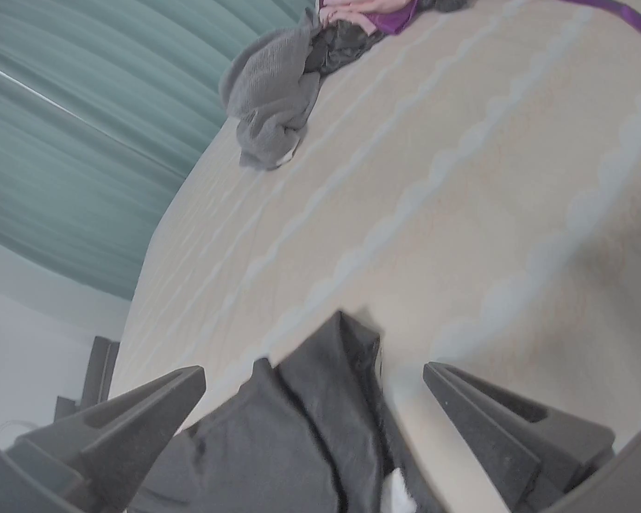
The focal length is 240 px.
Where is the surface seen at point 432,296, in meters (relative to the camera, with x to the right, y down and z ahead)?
(0.055, 0.019, 0.110)

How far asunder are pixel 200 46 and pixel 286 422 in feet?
5.30

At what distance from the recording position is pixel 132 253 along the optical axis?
5.787ft

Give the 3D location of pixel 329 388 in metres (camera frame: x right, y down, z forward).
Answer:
(0.005, 0.069, 0.116)

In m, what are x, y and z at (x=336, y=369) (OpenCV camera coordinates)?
(0.009, 0.058, 0.117)

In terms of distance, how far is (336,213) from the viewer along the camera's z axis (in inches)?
7.11

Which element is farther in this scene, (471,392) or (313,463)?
(313,463)

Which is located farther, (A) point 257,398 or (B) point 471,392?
(A) point 257,398

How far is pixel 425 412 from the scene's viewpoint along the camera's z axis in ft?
0.30

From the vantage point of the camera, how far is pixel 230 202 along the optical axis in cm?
36.9

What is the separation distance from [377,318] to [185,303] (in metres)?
0.33

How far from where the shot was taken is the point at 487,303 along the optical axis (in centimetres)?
9.1

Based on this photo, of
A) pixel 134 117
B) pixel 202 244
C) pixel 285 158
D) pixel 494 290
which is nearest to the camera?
pixel 494 290

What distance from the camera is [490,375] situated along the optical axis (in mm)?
80

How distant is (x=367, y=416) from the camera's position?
100 mm

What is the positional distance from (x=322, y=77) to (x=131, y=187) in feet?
5.66

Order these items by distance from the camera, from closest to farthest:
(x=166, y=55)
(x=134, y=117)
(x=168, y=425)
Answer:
(x=168, y=425), (x=166, y=55), (x=134, y=117)

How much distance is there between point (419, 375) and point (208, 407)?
0.673 feet

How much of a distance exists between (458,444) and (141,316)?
31.64 inches

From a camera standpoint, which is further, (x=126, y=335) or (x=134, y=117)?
(x=134, y=117)

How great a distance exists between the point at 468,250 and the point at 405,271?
0.112 ft

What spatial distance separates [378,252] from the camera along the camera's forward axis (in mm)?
142

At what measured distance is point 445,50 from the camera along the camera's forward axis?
0.16m
